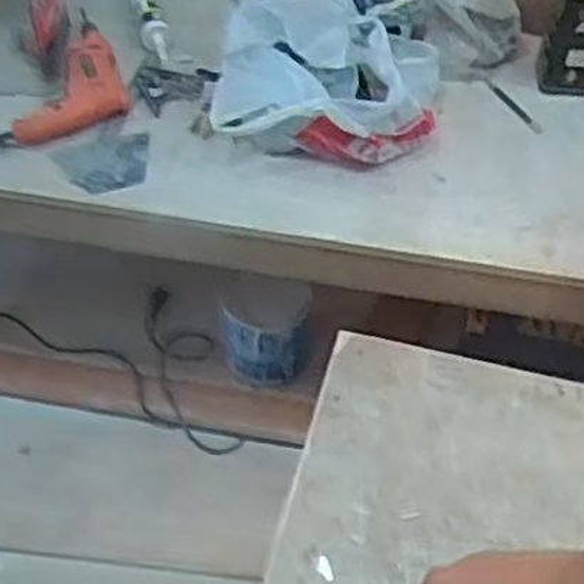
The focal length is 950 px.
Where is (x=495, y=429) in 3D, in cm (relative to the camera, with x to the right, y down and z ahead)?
(19.5, 13.2, 90.7)

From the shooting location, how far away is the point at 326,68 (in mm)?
1369

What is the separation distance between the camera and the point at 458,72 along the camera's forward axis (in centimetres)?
147.5

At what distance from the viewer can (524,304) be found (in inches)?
53.10

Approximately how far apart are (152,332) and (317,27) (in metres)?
0.668

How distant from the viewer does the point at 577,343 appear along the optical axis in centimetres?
166.6

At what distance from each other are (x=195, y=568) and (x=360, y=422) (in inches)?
29.52

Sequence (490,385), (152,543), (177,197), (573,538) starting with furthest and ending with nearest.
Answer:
(152,543), (177,197), (490,385), (573,538)

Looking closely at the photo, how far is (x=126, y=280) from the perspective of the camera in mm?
1730

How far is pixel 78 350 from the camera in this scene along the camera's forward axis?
5.784 ft

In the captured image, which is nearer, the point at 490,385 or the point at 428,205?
the point at 490,385

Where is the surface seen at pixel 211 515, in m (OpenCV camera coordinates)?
(-0.135, 0.378, 1.599)

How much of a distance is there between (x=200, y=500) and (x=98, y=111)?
0.671 m

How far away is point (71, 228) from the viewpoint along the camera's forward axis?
1.358 metres

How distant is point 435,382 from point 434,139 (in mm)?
597

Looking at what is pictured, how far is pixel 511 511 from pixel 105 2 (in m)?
1.110

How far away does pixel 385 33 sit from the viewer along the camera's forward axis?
4.630 feet

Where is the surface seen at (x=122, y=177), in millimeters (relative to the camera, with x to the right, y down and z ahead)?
(-237, -161, 1344)

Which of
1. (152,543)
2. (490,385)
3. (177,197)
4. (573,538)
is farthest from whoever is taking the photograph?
(152,543)

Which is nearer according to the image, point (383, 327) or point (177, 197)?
point (177, 197)

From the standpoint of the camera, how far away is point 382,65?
4.531ft

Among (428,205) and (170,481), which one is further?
(170,481)

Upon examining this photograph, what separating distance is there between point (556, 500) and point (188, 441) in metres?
0.901
